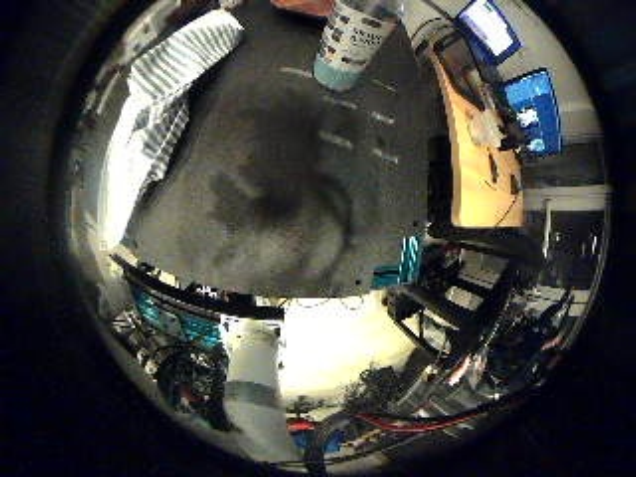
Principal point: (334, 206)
[request] I'm checking: pixel (x=239, y=193) further than 0.066 meters from the camera? Return a boolean.
[reply] True
[request] I want the one farther from the camera, pixel (x=217, y=122) or pixel (x=392, y=116). Reply in plain English.
[reply] Pixel (x=392, y=116), I'd say.
[request] Quick one: depth of pixel (x=454, y=116)? Reply in plain English.
[reply] I'd estimate 0.306 meters.
